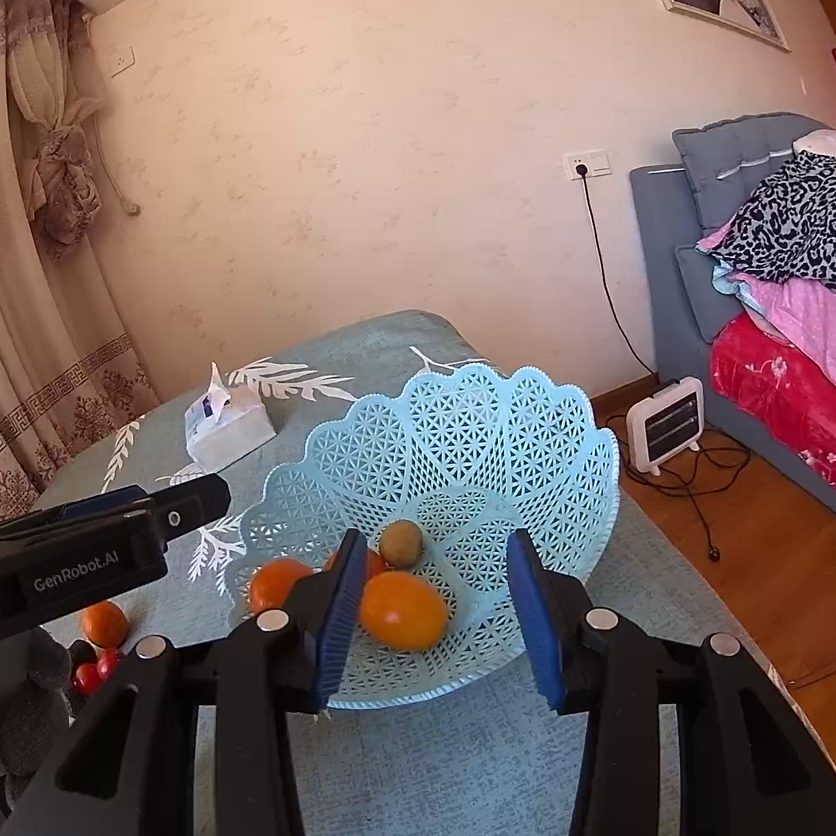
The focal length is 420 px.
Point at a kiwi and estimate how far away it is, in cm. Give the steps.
Pixel: (401, 541)
Edges: (378, 544), (422, 544)
Apparent size = 422 − 378 = 44 px
Actual size ≈ 2.4 cm
Distance from the camera = focal length × actual size ÷ apparent size = 420 × 2.4 ÷ 44 = 22.9 cm
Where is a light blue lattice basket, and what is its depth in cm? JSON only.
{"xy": [477, 455], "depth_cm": 27.3}
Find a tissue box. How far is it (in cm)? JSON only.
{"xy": [227, 421], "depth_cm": 39.3}
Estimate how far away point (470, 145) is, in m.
1.02
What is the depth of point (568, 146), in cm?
105.9
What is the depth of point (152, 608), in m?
0.26
